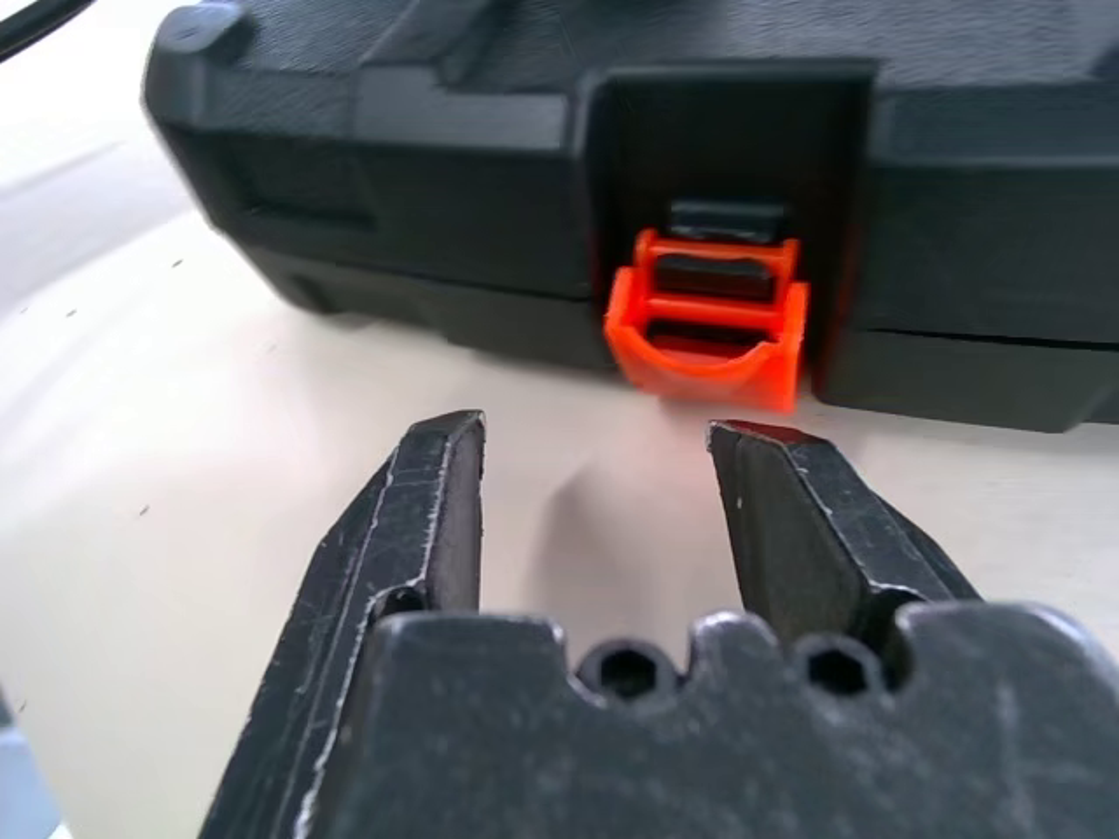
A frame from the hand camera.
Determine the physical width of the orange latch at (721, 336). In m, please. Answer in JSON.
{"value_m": 0.028}
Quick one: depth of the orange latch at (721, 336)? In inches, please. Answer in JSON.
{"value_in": 4.4}
